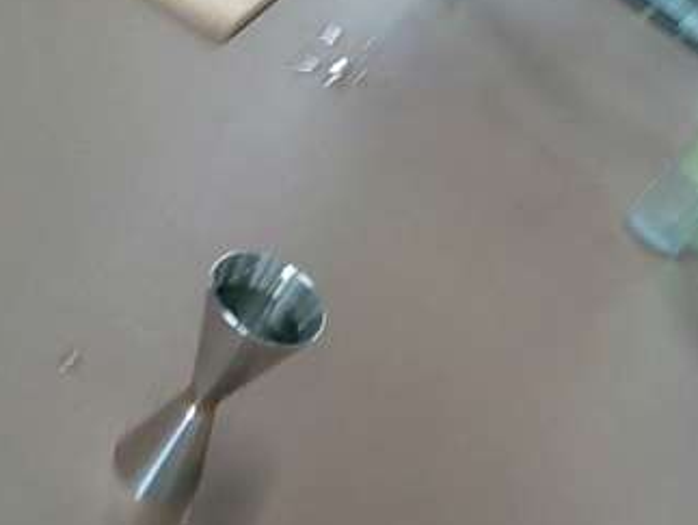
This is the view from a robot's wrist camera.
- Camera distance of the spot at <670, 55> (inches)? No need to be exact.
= 66
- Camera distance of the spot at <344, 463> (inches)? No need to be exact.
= 17
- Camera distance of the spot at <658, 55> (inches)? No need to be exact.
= 63
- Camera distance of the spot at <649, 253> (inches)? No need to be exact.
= 34
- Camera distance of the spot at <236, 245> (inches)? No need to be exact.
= 21
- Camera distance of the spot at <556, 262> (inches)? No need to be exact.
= 29
